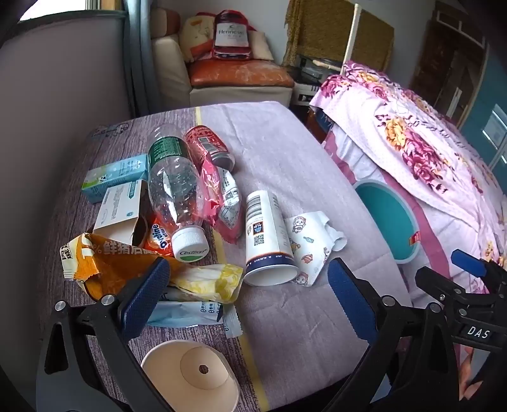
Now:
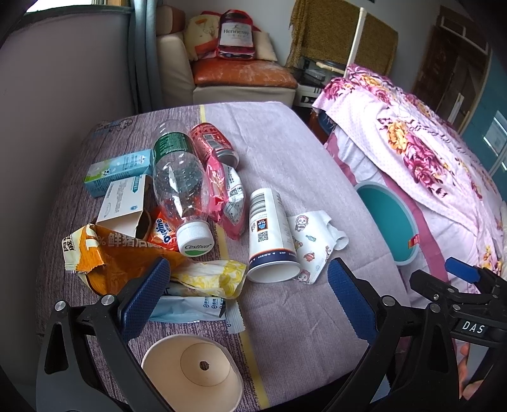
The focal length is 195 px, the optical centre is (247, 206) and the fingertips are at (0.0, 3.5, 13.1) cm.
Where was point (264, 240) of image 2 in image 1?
[260, 243]
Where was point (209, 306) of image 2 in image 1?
[207, 311]
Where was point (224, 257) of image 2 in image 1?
[221, 261]
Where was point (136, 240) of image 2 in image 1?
[131, 247]
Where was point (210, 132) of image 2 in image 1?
[205, 135]
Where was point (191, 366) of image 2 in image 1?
[190, 369]
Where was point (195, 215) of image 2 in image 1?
[190, 220]
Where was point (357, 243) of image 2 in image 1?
[357, 243]
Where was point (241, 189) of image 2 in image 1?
[237, 193]
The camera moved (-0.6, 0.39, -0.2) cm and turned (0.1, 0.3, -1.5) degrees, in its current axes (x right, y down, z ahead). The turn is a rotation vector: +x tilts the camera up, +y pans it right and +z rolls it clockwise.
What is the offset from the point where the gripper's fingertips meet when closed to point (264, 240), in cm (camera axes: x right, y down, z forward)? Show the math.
Match in image 1: (260, 243)
Lens distortion: small
Without the rotation = (260, 243) rotated by (-0.1, -0.3, 1.5) degrees = (258, 244)
Disparity in x = 258 - 264 = -6 px, too small to triangulate
Depth ≈ 19.8 cm
Right of the camera = (x - centre x) × depth / focal length = (264 - 247) × 19.8 / 195 = 1.7 cm
Down from the camera = (y - centre y) × depth / focal length = (240 - 206) × 19.8 / 195 = 3.5 cm
Offset = (right, down, depth) - fingertips = (1.7, 3.5, 19.8) - (0.0, 3.5, 13.1) = (1.7, 0.0, 6.7) cm
Between the fingers? no
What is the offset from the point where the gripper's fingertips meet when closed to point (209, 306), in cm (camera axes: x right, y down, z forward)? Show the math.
Match in image 1: (207, 311)
Lens distortion: too large to triangulate
Depth ≈ 16.3 cm
Right of the camera ≈ -3.6 cm
Down from the camera ≈ 9.4 cm
Offset = (right, down, depth) - fingertips = (-3.6, 9.4, 16.3) - (0.0, 3.5, 13.1) = (-3.6, 5.9, 3.2) cm
Between the fingers? no
